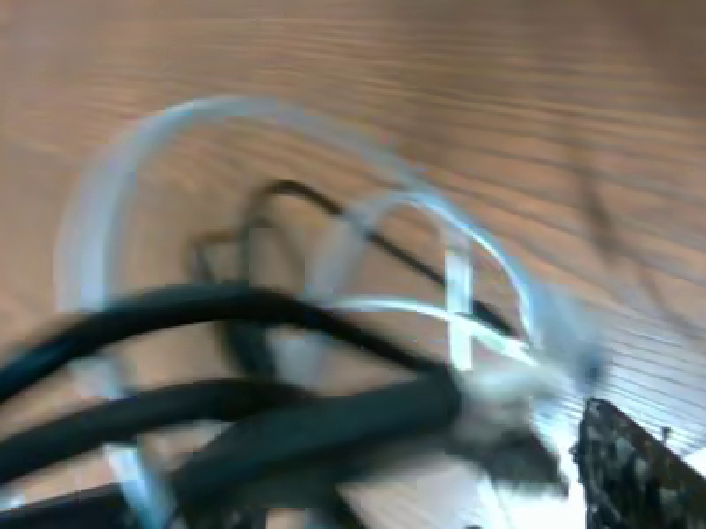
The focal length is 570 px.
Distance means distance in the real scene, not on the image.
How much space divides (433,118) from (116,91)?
38.5cm

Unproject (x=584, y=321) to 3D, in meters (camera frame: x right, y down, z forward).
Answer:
(0.113, 0.028, 0.267)

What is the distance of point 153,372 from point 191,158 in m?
0.200

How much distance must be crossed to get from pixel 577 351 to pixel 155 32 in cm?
46.3

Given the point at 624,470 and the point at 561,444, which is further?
the point at 561,444

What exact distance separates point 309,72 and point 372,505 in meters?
0.290

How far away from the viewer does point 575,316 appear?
26.9 cm

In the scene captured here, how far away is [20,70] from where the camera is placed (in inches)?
29.58

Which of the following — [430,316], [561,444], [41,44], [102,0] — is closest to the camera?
[561,444]

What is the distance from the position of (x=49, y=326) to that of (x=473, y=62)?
1.971ft

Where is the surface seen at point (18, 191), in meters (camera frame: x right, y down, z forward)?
(-0.417, -0.091, 0.756)

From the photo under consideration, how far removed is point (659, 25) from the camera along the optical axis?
0.240 m

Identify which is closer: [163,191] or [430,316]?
[430,316]

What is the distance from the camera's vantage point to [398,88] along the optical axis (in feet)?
1.123

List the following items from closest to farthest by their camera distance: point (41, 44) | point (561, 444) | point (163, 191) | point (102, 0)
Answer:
point (561, 444) → point (163, 191) → point (102, 0) → point (41, 44)

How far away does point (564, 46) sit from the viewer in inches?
10.66

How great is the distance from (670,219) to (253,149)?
0.299 metres

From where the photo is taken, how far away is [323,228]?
15.27 inches

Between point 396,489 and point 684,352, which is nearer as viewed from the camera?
point 684,352

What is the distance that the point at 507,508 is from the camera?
0.972 ft

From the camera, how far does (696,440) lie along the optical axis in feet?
0.765

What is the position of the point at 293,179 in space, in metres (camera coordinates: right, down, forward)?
(-0.040, -0.060, 0.406)

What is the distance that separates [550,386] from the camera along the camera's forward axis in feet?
0.915
